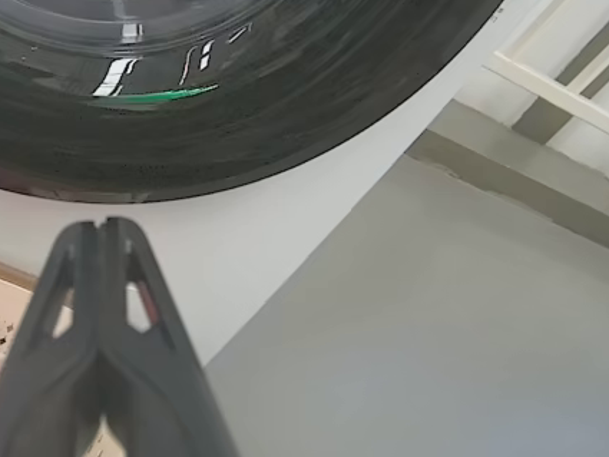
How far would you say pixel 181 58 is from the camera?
40.5 centimetres

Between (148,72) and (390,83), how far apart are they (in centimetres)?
13.9

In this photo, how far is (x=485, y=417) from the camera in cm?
96.1

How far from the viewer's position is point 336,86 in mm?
408

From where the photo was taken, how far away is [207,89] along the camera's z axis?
403mm

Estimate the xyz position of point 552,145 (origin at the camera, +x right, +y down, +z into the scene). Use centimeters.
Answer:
(53.3, -19.1, 170.6)

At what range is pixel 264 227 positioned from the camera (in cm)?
52.9

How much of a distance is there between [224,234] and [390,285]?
55.4cm

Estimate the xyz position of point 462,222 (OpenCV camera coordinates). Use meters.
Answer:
(0.267, -0.015, 1.350)

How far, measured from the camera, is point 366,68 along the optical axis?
0.403 metres

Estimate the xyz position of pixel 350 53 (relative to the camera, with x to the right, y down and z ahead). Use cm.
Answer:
(2.6, -9.7, 39.8)

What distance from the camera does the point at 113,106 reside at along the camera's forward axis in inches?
15.54

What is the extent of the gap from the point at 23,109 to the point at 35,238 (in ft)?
0.442

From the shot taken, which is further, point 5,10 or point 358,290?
point 358,290

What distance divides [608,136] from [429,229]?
2.165 ft

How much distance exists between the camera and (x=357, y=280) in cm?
100.5

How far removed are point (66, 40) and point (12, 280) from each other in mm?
176

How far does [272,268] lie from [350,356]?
0.345 m

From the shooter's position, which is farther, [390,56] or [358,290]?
[358,290]

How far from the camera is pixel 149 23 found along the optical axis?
41.2 cm
